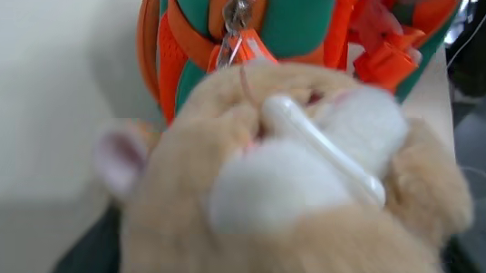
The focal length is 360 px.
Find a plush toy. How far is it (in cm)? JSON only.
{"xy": [293, 209], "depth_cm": 5.7}
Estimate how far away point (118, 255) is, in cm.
6.3
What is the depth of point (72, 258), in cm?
6.3
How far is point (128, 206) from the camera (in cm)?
6.6
